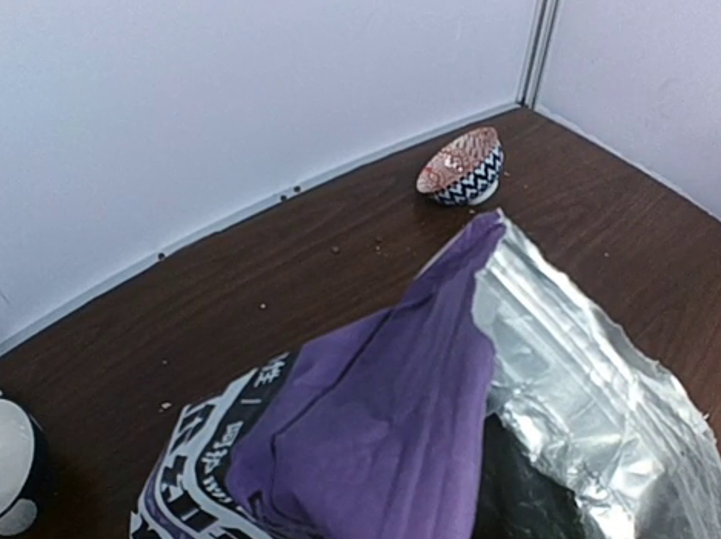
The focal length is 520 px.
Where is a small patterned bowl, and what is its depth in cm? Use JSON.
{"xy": [460, 177], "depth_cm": 55.3}
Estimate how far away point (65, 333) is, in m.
0.451
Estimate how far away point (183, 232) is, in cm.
56.7
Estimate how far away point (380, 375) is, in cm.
11.3
